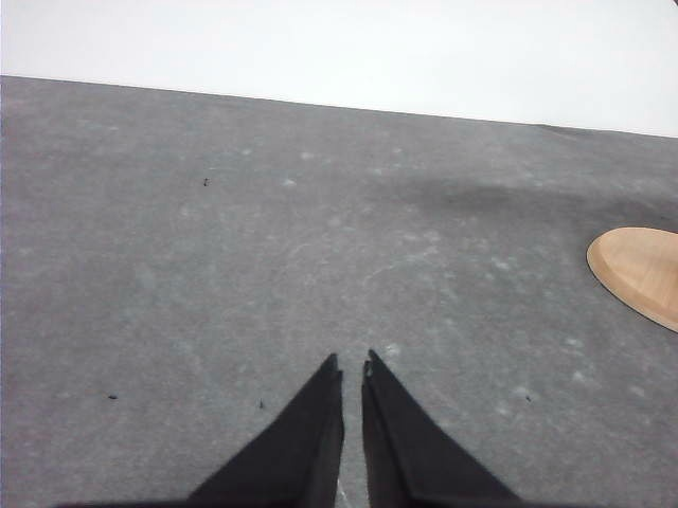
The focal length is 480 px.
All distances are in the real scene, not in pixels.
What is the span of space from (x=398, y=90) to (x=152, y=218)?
441 millimetres

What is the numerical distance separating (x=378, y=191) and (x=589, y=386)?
26.6 centimetres

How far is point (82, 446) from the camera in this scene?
21.7 centimetres

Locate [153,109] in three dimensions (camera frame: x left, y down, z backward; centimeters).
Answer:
(24.6, -17.8, -59.7)

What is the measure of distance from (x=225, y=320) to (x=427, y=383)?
12.8 cm

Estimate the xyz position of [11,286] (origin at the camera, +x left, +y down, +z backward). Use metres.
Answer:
(0.211, 0.020, -0.299)

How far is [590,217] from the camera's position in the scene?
489 mm

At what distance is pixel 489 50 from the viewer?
2.231ft

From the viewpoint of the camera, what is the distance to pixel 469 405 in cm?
26.4

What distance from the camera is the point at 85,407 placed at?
23.4 centimetres

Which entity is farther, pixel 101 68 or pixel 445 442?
pixel 101 68

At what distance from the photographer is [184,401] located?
0.801ft

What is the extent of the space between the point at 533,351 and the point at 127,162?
1.299ft

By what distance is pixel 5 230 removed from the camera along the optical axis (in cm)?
34.7

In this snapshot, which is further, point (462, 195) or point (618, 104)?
point (618, 104)

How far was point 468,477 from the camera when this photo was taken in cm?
7.4

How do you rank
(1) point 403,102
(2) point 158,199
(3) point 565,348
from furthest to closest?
(1) point 403,102 → (2) point 158,199 → (3) point 565,348

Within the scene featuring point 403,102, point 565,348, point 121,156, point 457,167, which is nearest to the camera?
point 565,348

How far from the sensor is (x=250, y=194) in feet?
1.450

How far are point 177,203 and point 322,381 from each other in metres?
0.341

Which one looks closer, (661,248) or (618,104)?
(661,248)

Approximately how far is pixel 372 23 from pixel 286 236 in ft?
1.320

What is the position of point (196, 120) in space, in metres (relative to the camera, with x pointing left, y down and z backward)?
(0.188, -0.161, -0.582)
